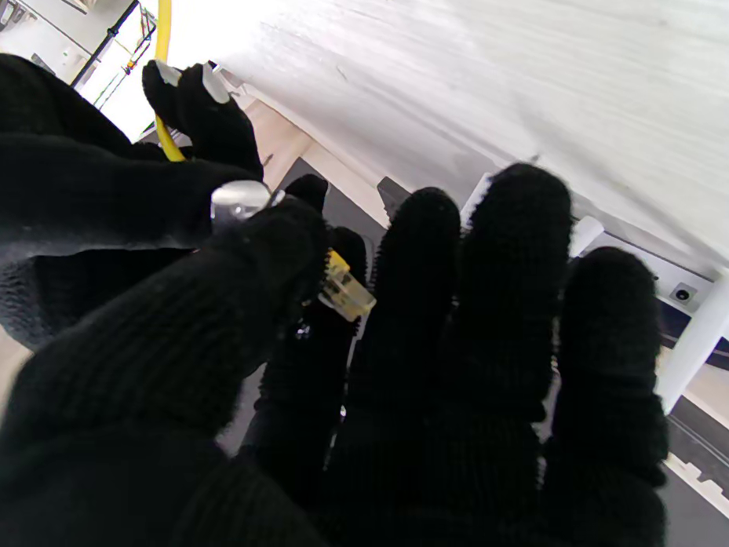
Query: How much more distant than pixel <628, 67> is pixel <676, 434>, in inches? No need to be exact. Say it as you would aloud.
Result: ten inches
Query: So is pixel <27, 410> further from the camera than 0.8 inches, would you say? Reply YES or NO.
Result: YES
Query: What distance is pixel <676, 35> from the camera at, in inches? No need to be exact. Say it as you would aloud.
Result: five inches
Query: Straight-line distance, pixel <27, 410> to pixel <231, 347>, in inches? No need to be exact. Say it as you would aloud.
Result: one inch
